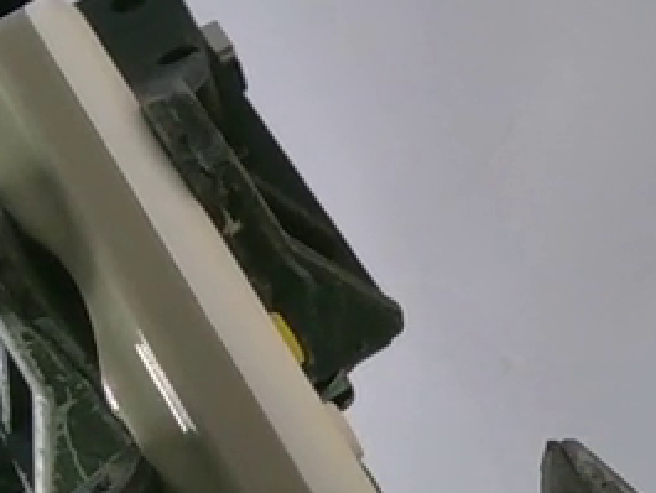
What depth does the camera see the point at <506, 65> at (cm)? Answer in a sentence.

Seen from the camera, the point at <506, 65> lies at a depth of 66.7 cm.

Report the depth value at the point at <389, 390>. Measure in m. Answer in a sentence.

From where the picture was taken, the point at <389, 390> is about 0.712 m away.

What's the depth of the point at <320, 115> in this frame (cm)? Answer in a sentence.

From the lens, the point at <320, 115> is about 67.9 cm away.

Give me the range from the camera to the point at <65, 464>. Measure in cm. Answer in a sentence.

Relative to the camera, the point at <65, 464> sits at a depth of 16.3 cm.

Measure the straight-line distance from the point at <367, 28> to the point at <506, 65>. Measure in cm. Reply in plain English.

Straight-line distance, the point at <367, 28> to the point at <506, 65>: 8.9 cm.

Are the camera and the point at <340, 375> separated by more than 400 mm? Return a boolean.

false

